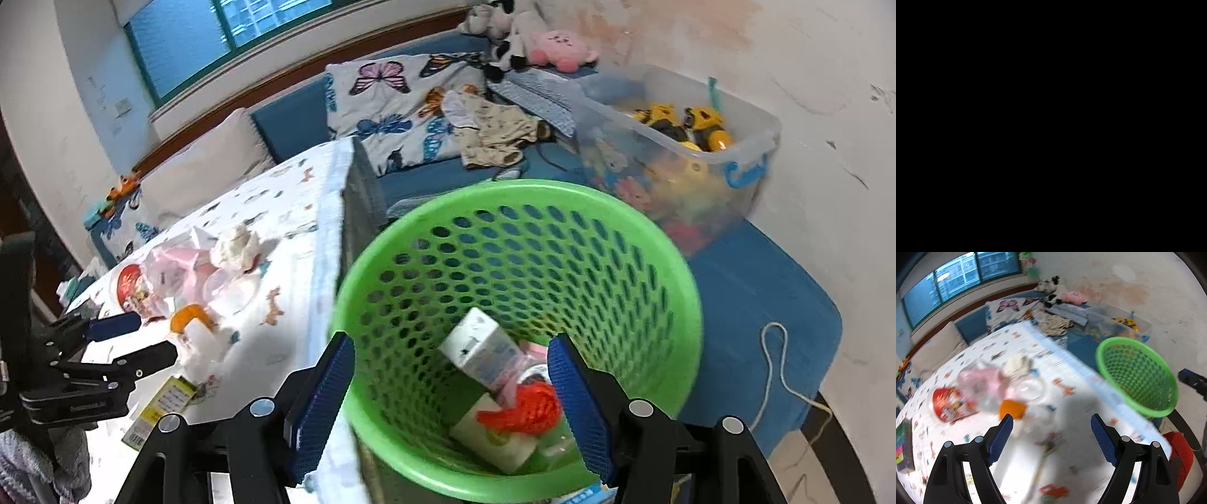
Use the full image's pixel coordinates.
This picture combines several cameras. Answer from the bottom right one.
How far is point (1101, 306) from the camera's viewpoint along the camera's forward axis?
2.498ft

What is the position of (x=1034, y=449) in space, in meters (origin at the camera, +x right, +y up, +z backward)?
(-0.026, -0.102, -0.166)

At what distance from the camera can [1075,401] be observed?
0.21 metres

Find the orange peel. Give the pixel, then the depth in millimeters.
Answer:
[1012, 410], 176 millimeters

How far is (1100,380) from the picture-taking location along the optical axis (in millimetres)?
230

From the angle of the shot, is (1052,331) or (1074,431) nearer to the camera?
(1074,431)

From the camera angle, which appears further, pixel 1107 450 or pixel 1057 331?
pixel 1057 331

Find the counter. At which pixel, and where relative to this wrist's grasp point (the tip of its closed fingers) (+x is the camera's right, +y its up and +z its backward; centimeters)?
(1077, 438), offset (4.1, -5.0, -4.1)

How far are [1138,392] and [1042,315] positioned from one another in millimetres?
970

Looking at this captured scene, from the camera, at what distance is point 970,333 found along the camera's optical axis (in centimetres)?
87.1

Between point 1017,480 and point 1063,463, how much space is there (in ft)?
0.25

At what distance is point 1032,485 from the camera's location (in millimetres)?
128

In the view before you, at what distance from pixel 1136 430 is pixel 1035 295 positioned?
138.0cm

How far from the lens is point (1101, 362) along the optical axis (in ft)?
0.81

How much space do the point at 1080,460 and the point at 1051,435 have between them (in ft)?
0.20

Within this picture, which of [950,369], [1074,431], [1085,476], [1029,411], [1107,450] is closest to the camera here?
[1107,450]

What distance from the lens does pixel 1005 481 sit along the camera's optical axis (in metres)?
0.13

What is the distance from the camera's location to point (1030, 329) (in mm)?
412

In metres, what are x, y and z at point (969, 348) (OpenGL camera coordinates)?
(-0.337, 0.149, -0.398)
